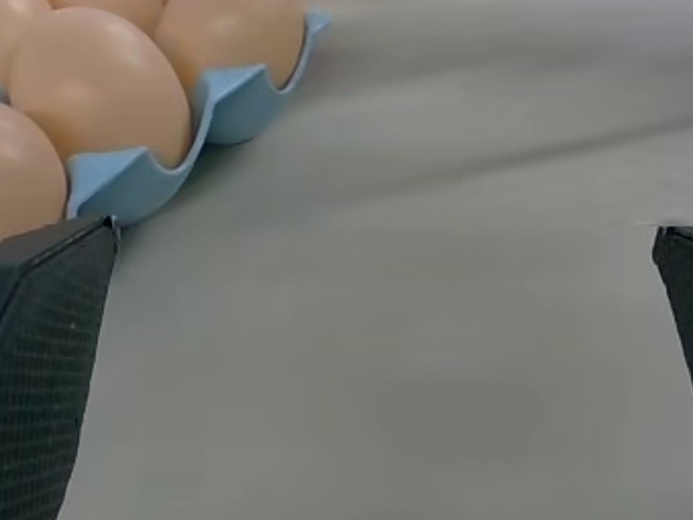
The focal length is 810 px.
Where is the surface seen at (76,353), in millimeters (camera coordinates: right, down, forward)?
(-30, 10, 88)

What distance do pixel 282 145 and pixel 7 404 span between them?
0.599 feet

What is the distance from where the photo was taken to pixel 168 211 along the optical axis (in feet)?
0.743

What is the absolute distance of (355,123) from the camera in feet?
0.823

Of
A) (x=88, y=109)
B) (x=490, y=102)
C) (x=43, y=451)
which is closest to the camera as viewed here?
(x=43, y=451)

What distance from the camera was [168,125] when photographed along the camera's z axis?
0.636 ft

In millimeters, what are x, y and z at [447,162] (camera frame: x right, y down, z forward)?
(29, -29, 235)

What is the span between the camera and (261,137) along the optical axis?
0.815ft

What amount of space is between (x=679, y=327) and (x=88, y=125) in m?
0.135

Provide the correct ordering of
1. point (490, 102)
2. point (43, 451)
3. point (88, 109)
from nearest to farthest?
point (43, 451), point (88, 109), point (490, 102)

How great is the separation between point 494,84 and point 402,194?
0.063 metres

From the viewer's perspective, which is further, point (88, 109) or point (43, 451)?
point (88, 109)

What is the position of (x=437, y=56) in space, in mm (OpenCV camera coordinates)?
(31, -71, 276)

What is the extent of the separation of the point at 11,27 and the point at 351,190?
0.101 meters

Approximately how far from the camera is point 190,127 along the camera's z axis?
0.680ft

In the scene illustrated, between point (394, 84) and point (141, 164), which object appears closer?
point (141, 164)

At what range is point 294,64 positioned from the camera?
227 millimetres

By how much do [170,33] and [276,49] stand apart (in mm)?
30

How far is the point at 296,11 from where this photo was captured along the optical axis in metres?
0.225

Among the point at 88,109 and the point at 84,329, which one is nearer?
the point at 84,329

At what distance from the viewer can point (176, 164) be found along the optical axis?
20.2 cm

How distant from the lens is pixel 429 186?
228 mm

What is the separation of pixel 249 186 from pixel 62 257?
0.492 feet
